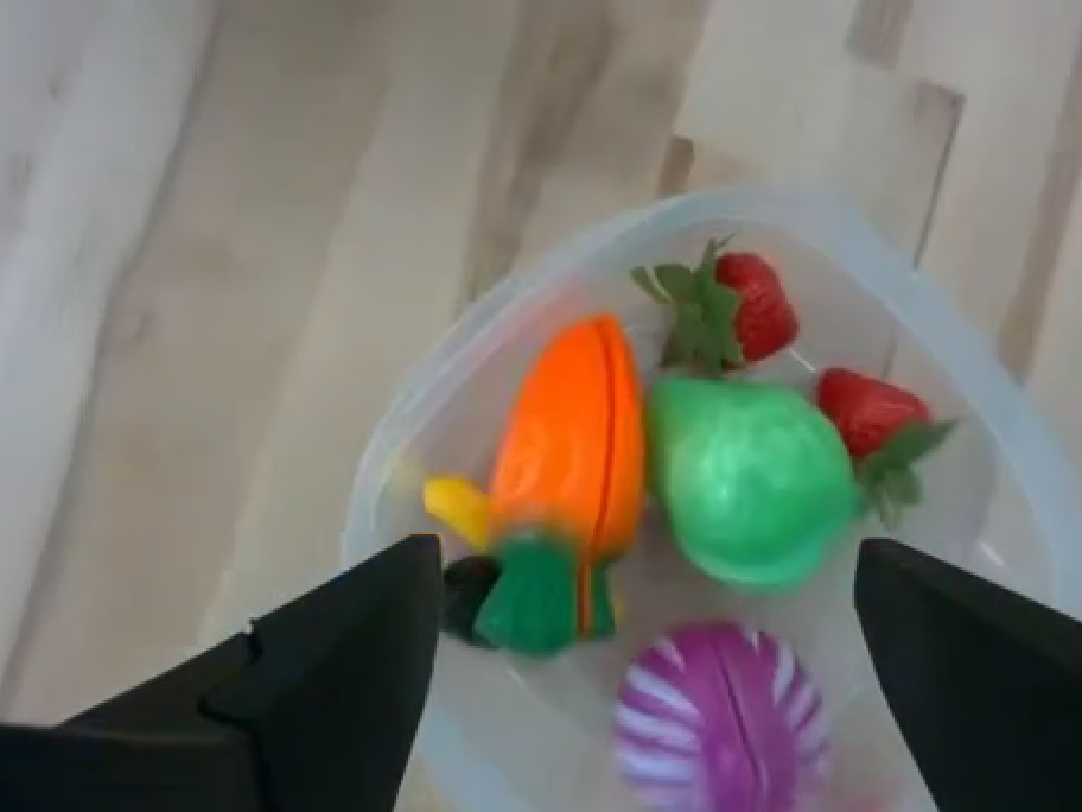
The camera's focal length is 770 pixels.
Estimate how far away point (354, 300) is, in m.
0.241
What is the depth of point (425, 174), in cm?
24.6
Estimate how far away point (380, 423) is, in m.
0.238
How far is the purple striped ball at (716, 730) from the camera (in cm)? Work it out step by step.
Real span ≈ 5.5 cm
Edges: (615, 730), (824, 730)
Span in the image = 824 - 615 = 209 px
Depth = focal length · real span / span in the image = 770 · 5.5 / 209 = 20.3 cm
